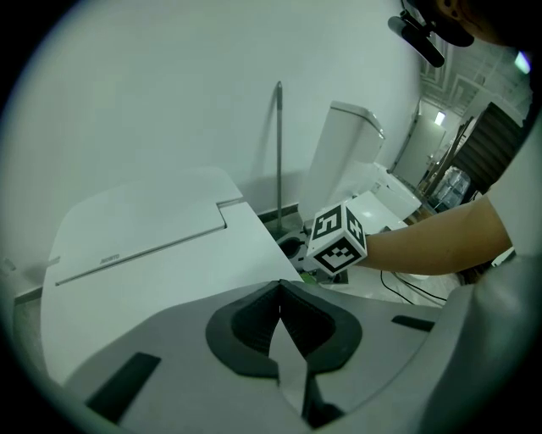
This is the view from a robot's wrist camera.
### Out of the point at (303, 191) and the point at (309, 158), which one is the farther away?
The point at (309, 158)

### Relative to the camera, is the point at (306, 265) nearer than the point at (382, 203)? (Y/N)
Y

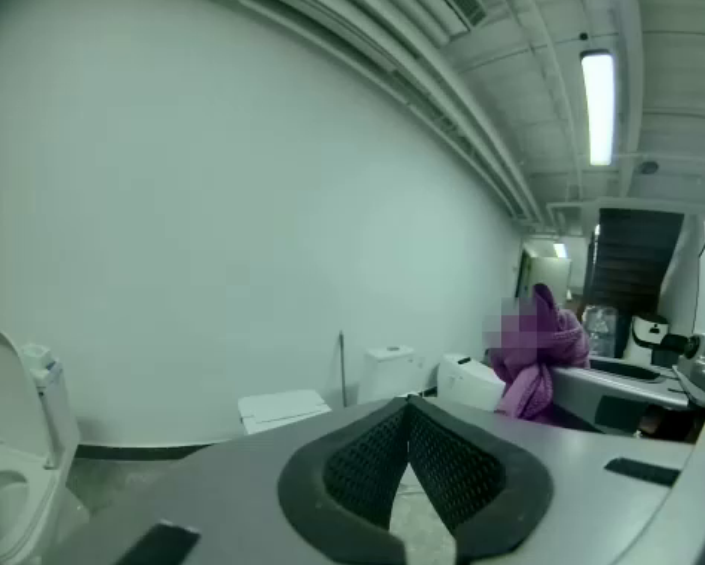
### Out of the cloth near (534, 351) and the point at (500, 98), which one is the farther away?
The point at (500, 98)

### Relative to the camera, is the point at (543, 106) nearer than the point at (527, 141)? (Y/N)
Y

